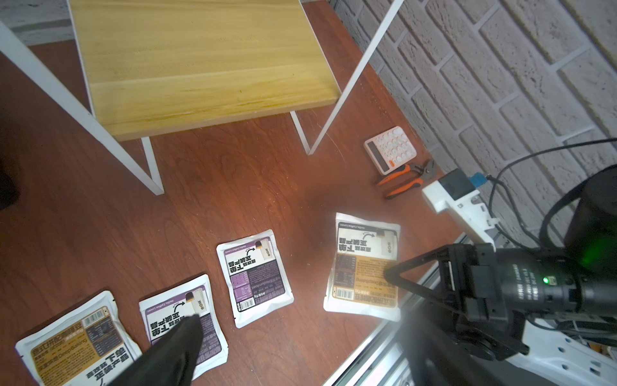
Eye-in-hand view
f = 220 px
Operator: To reach the yellow bag seen at column 79, row 340, how far do I go left or right, up or down, forward or back (inches)? Round it. Use a full sentence.
Robot: The arm brings its fingertips to the yellow bag seen at column 79, row 340 by translating the gripper 11 inches to the left, 7 inches down and 4 inches forward.
